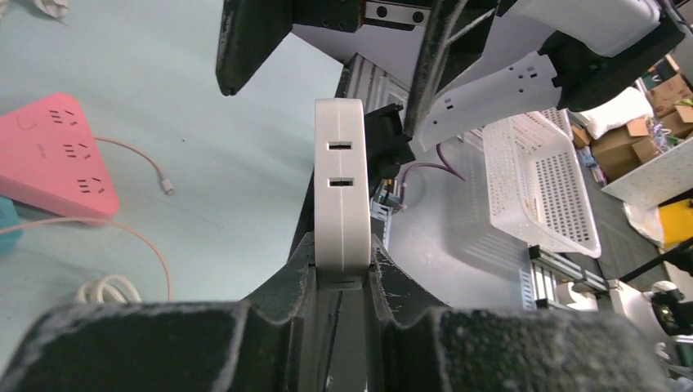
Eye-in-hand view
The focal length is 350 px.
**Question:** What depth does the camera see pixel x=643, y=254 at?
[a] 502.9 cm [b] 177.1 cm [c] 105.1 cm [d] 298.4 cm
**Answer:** d

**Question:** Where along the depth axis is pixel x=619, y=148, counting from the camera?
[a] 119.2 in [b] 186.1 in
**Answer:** a

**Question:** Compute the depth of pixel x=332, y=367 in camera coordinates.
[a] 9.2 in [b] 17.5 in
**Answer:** b

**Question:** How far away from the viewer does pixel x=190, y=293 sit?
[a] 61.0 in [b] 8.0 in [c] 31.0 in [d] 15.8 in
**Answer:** d

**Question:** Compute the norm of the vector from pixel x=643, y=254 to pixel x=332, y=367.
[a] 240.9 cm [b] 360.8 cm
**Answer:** b

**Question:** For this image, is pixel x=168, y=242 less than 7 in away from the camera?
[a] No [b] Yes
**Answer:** a

